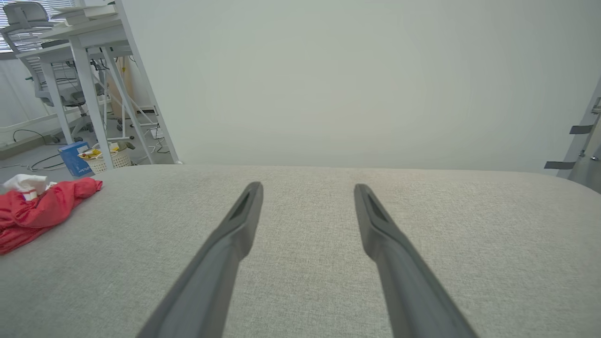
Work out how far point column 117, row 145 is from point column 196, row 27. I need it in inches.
Best guess: 51 inches.
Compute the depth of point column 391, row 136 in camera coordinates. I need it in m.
Around 0.63 metres.
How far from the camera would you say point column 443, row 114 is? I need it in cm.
Roughly 57 centimetres from the viewpoint.
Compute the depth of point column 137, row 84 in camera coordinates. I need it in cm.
Point column 137, row 84 sits about 274 centimetres away.
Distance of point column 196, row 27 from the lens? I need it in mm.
Roughly 622 millimetres.
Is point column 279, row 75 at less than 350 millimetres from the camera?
No
